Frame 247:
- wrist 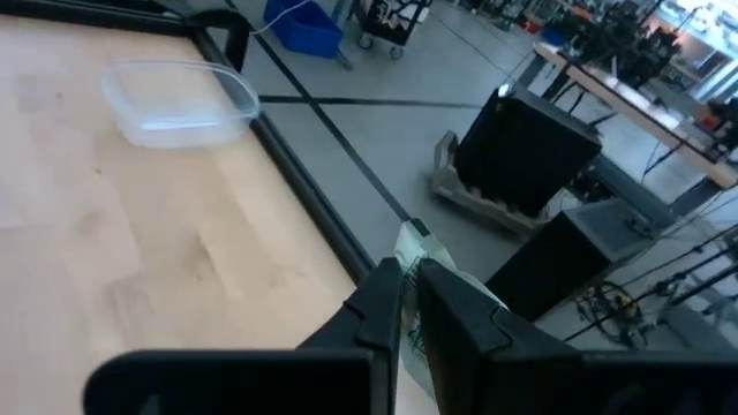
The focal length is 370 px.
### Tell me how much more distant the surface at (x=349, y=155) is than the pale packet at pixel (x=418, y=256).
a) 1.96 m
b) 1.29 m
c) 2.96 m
a

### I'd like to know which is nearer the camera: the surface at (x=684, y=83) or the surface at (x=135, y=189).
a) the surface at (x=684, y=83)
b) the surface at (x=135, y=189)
b

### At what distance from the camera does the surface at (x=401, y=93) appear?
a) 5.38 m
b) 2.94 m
b

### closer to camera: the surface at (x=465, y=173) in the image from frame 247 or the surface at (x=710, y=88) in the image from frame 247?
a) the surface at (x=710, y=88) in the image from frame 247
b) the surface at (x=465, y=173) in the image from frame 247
b

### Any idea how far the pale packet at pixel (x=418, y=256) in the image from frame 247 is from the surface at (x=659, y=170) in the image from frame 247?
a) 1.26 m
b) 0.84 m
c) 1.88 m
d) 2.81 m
d

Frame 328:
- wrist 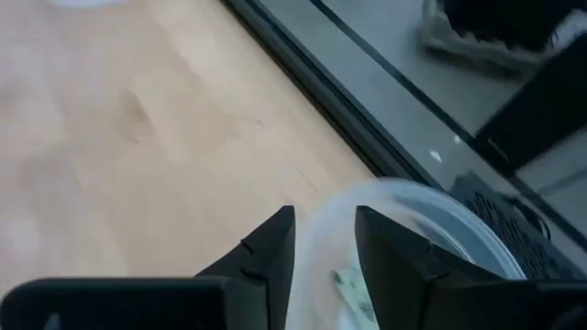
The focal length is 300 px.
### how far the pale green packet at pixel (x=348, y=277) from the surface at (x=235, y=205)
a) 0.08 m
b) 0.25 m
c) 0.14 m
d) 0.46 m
a

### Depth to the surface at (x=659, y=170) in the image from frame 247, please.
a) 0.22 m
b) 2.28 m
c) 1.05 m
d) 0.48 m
b

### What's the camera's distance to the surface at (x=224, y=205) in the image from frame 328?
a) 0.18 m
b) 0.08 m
a

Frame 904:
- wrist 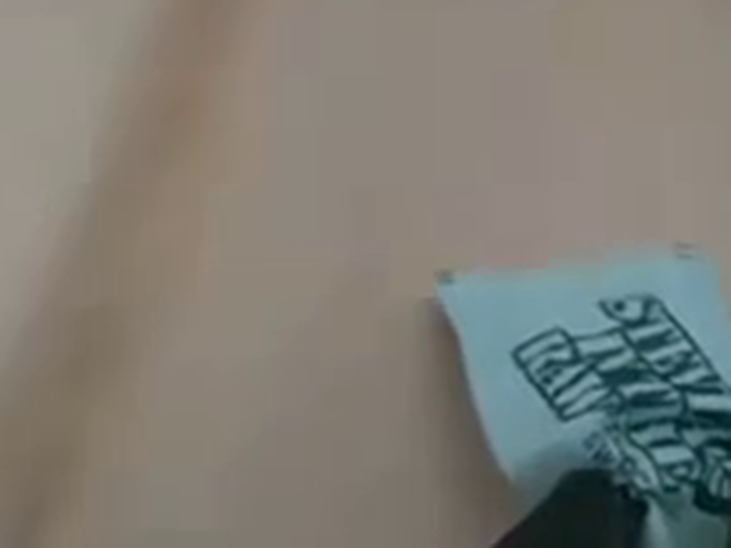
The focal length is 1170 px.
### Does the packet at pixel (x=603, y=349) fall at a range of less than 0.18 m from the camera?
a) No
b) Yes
b

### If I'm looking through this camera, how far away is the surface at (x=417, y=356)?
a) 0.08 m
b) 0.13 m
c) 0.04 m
b

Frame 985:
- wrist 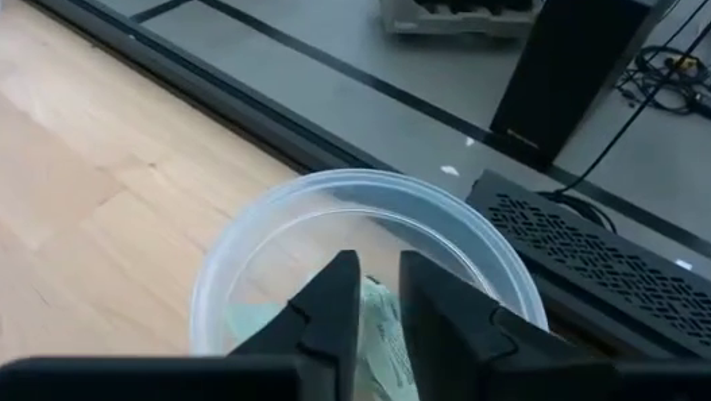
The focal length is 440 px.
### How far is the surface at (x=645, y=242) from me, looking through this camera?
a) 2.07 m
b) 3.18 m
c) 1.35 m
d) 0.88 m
c

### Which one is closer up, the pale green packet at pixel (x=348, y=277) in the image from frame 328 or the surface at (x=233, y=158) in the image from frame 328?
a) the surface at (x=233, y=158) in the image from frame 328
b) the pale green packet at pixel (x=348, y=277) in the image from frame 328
b

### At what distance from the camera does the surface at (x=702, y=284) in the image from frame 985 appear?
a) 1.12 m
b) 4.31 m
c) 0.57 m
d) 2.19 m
c

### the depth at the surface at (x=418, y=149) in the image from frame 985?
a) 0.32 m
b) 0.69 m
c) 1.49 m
c

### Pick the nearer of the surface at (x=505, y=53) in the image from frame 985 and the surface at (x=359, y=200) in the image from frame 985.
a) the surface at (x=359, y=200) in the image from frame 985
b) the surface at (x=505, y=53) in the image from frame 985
a

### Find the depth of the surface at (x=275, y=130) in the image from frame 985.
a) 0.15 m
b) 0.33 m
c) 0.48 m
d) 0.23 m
d

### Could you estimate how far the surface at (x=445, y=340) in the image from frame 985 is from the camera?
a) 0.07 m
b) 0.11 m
a

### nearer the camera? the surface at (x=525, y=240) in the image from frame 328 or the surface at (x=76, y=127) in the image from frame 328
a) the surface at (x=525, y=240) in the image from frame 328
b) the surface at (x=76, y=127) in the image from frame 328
b

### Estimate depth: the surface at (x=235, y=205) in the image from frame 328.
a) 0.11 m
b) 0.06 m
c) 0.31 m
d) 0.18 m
d

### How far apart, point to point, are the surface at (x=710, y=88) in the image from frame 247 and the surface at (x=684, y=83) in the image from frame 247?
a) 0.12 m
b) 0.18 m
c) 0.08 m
b

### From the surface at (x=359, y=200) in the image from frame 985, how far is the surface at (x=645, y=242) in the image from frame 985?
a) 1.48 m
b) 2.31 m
a

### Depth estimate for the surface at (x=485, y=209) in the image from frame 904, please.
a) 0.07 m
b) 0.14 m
b

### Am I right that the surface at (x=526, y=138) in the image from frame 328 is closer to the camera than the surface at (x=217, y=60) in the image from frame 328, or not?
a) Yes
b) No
b

